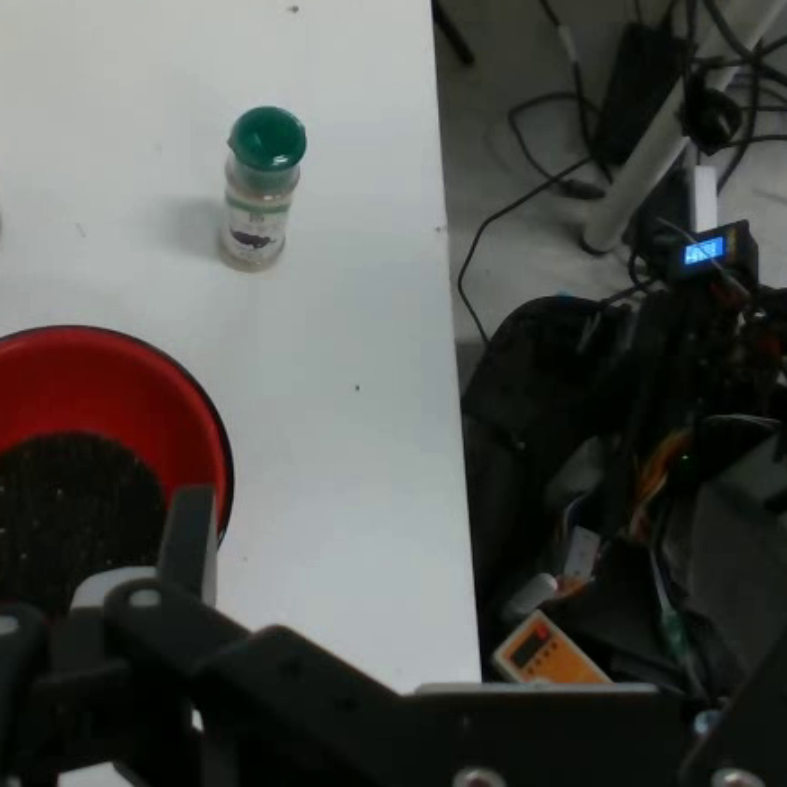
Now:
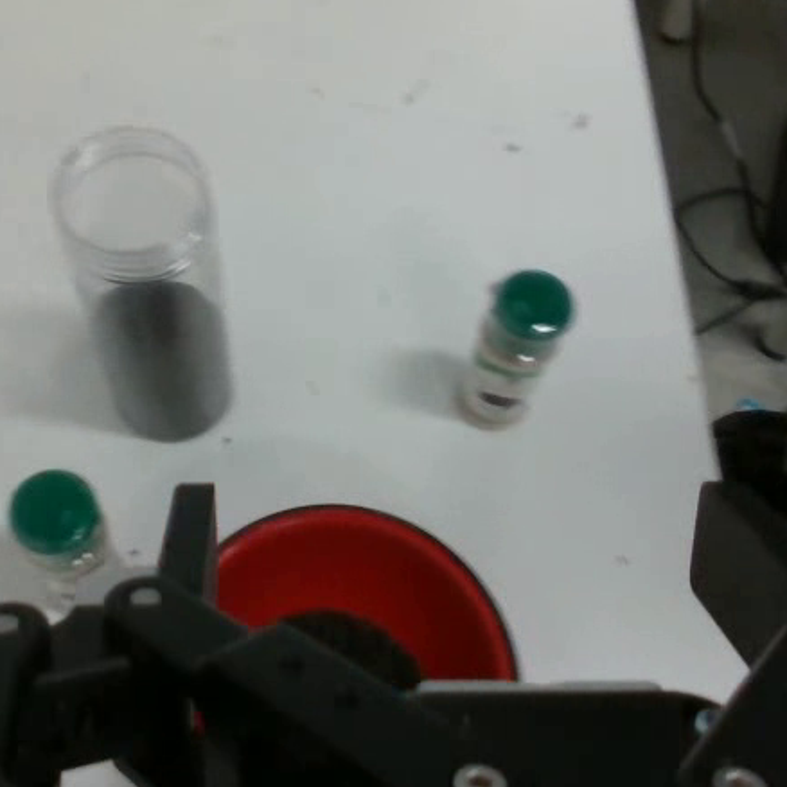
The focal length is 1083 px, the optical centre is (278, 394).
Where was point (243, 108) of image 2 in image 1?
out of view
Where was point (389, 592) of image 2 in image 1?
[133, 414]
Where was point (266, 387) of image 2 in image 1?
[36, 228]
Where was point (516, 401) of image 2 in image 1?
[267, 241]
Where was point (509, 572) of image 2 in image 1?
[254, 401]
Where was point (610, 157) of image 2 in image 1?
[383, 22]
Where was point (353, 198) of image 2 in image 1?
[133, 50]
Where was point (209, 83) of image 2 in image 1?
out of view
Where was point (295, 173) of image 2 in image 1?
[78, 23]
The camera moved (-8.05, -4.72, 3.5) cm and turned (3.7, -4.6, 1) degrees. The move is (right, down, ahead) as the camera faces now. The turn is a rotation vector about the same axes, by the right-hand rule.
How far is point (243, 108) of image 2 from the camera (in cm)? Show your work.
In image 1: out of view, so can't triangulate
Estimated depth ~ 66.7 cm
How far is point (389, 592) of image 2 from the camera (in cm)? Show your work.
In image 1: (133, 414)
Lens distortion: small
Without the rotation = (133, 414) rotated by (-3.7, 4.6, -1) degrees = (221, 486)
Disparity in x = 221 - 389 = -168 px
Pixels from centre = 221 - 278 = -57 px
Depth = (focal length * move right - pixels from centre * move ahead) / disparity = (1083 * (-8.05) - (-57) * 3.5) / (-168) = (-8718.15 - (-199.5)) / (-168) = -8518.65 / (-168) = 50.7 cm
